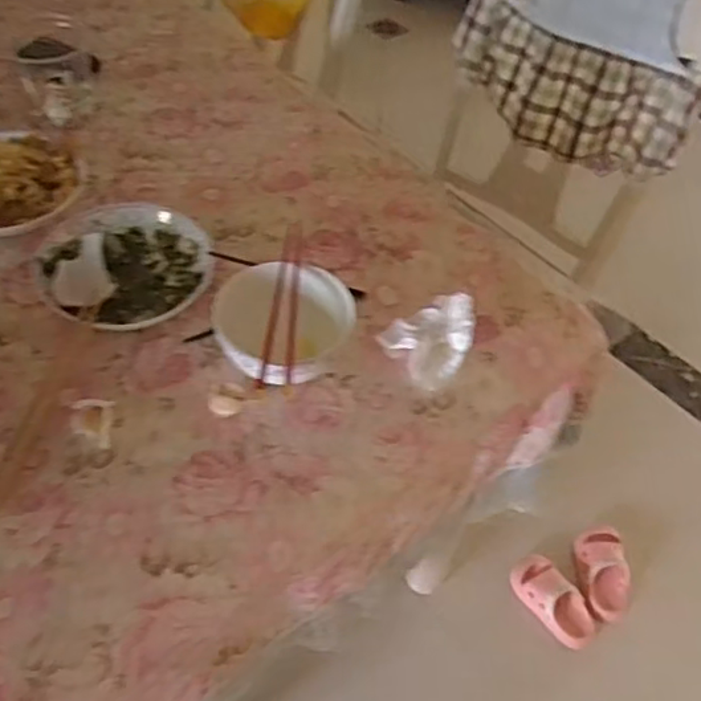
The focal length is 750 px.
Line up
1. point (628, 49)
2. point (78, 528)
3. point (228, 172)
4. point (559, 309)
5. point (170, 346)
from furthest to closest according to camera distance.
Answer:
point (628, 49), point (228, 172), point (559, 309), point (170, 346), point (78, 528)

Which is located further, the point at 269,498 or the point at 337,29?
the point at 337,29

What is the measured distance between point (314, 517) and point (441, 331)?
0.263 meters

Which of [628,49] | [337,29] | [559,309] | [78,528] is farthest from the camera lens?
[337,29]

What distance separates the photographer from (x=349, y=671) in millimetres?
1337

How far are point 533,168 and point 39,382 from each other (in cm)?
97.5

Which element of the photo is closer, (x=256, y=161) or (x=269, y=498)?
(x=269, y=498)

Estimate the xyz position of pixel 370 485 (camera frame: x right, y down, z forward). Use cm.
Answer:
(1.9, 12.8, 71.0)

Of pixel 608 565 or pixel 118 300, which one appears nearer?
pixel 118 300

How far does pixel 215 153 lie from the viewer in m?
1.029

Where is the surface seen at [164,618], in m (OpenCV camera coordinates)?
(-0.153, 0.221, 0.614)

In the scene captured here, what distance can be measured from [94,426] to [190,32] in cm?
76.0

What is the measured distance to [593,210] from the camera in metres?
1.342

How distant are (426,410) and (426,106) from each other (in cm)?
220.0

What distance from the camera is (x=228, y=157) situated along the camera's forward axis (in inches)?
40.16

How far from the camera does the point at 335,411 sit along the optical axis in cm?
74.9

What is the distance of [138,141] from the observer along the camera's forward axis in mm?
1032

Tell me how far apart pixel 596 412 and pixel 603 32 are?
3.075 ft

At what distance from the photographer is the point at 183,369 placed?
776 millimetres

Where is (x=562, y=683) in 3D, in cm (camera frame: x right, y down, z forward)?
(39.4, 61.8, 139.2)

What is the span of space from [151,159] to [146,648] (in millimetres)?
656

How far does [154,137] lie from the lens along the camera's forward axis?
1.041 metres

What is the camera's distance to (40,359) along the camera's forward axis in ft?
2.490
